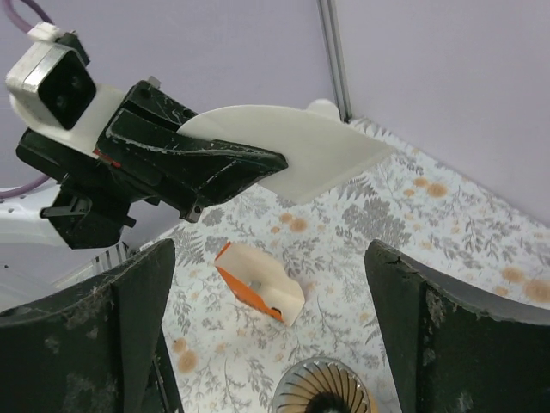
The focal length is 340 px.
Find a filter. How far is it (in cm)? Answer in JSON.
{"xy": [320, 385], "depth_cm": 41.3}
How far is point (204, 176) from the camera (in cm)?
25.8
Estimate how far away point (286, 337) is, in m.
0.598
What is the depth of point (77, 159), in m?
0.293
